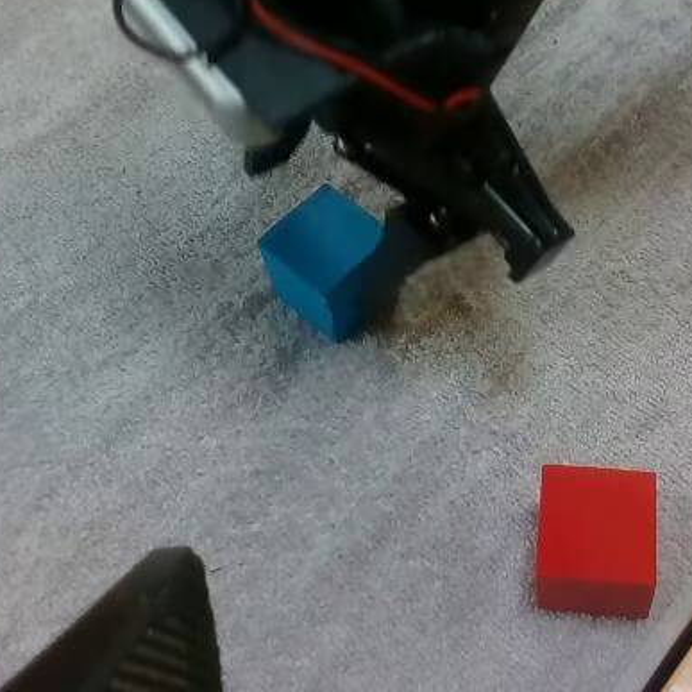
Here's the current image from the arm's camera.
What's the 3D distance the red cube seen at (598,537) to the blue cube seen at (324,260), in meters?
~0.151 meters.

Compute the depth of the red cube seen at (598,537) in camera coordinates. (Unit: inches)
~13.1 inches.

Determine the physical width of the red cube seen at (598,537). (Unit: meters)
~0.036 meters.

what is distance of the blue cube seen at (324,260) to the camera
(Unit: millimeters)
~418 millimeters.

